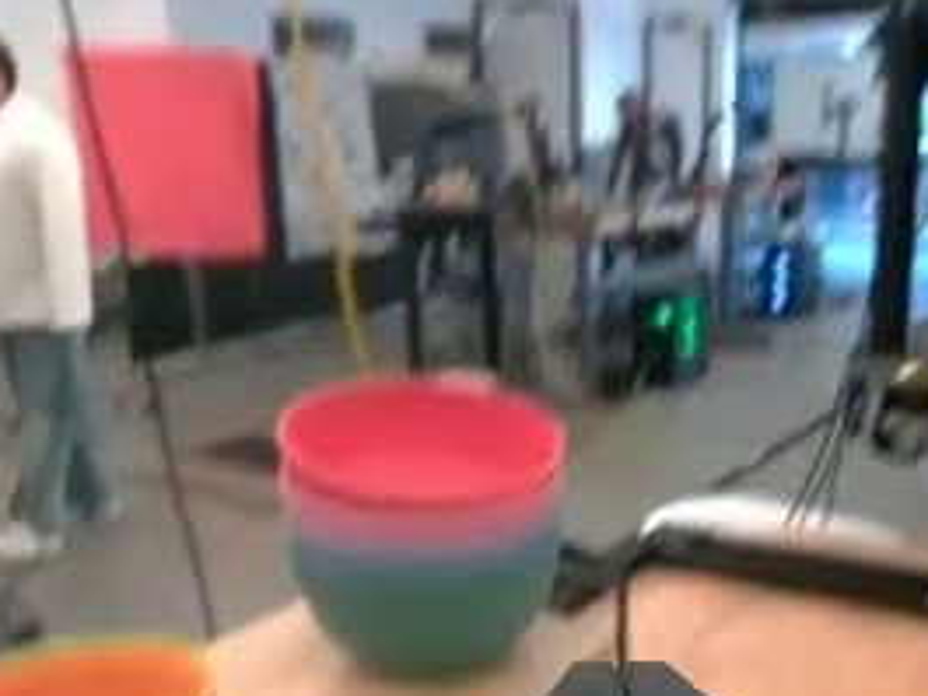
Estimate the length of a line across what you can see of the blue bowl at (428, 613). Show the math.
Real span ≈ 12.4 cm
Opposite edges: (311, 607), (549, 597)
Span in the image = √((549 − 311)² + (607 − 597)²) = 238 px
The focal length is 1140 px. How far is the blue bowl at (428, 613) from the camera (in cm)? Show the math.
Distance = focal length × real span ÷ span in the image = 1140 × 12.4 ÷ 238 = 59.4 cm
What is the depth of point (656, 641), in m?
1.001
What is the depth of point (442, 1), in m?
5.287
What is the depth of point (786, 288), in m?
5.655
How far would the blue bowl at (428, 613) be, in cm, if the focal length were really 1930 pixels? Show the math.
Distance = focal length × real span ÷ span in the image = 1930 × 12.4 ÷ 238 = 100.6 cm
